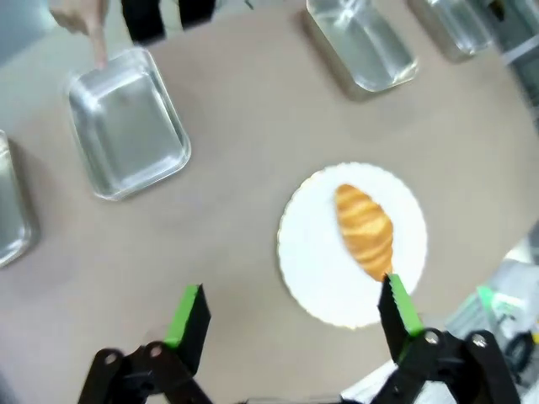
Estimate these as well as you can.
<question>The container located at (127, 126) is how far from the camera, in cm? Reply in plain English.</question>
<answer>38.0 centimetres.</answer>
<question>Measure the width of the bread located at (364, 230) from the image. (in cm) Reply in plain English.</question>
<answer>6.8 centimetres, roughly.</answer>
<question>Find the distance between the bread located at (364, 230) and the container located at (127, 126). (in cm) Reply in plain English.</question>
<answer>I'd say 34.4 centimetres.</answer>
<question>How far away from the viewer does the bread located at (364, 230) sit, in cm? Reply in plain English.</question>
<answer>It's about 37.1 centimetres away.</answer>
